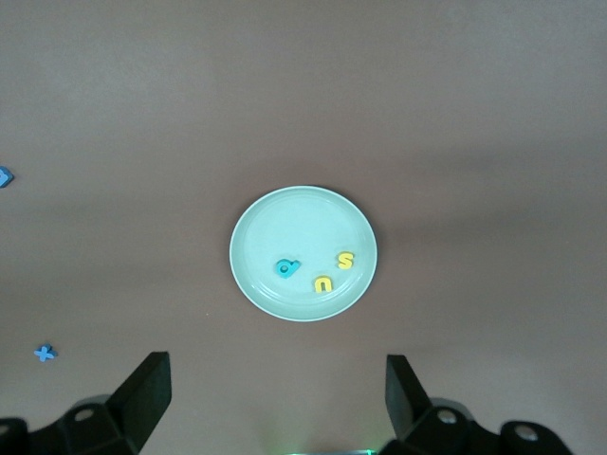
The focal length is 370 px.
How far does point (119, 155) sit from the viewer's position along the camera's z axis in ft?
1.56

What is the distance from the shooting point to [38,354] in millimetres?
576

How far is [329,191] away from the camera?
46.4cm

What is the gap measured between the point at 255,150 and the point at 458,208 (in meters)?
0.28

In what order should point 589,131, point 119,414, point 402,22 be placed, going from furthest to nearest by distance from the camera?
point 589,131
point 402,22
point 119,414

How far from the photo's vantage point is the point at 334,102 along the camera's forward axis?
17.77 inches

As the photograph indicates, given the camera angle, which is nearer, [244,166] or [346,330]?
[244,166]

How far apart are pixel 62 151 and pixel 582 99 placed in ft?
2.17

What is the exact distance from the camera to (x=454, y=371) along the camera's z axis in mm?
585

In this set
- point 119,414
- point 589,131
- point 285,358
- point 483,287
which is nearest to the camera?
point 119,414

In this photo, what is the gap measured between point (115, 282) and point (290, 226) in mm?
277

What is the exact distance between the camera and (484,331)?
558mm

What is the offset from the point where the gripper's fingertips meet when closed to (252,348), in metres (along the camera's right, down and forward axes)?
(-0.072, 0.128, 0.410)

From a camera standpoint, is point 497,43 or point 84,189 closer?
point 497,43

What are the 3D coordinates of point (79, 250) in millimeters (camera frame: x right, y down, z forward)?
(-325, 31, 522)

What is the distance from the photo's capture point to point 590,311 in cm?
54.3

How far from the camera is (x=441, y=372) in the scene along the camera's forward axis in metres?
0.58

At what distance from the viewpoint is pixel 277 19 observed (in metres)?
0.42

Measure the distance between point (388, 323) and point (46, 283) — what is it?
514 mm

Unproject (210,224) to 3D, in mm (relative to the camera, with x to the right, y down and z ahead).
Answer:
(-132, -7, 506)

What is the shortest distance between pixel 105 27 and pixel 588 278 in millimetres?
720

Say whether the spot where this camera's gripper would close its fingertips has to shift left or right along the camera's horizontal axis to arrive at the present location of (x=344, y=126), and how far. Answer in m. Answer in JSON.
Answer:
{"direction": "right", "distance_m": 0.060}

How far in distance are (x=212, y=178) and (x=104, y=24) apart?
0.706 feet

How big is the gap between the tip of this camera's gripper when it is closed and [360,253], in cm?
35.5

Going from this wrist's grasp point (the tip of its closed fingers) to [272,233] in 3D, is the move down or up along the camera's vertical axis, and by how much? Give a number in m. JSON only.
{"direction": "up", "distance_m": 0.053}

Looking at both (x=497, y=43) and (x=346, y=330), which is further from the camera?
(x=346, y=330)

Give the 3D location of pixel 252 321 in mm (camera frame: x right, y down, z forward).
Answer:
(-81, 141, 558)
